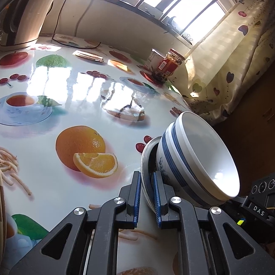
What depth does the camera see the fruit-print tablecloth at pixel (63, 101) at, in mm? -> 169
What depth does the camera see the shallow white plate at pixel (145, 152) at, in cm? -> 13
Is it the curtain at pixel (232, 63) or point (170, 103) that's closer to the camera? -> point (170, 103)
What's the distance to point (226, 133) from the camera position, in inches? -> 34
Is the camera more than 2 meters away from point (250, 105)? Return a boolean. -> false
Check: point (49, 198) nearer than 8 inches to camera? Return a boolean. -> true
